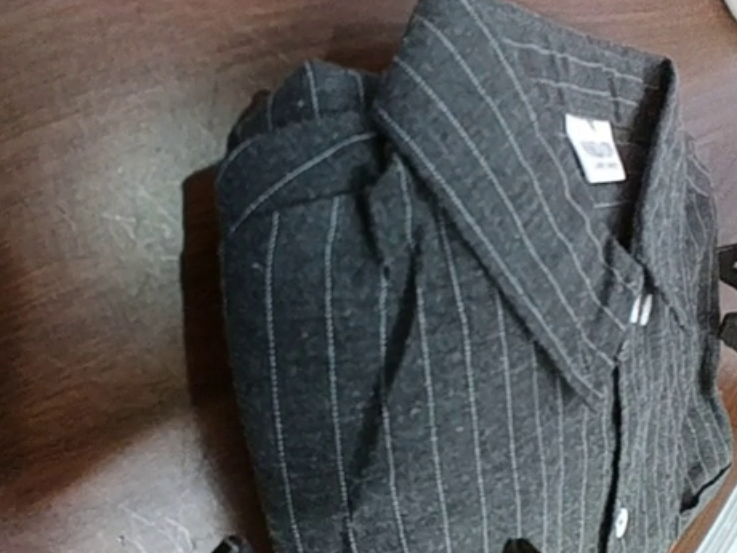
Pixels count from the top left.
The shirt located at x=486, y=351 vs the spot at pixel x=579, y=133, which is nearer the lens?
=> The shirt located at x=486, y=351.
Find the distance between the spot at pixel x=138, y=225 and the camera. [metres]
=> 0.118m.
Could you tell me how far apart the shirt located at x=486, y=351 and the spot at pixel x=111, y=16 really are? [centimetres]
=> 12.2cm.
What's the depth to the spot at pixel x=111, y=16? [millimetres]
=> 110mm.
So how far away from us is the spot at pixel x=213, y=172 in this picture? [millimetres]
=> 127mm.
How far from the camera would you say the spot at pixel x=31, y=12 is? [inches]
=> 3.9in.
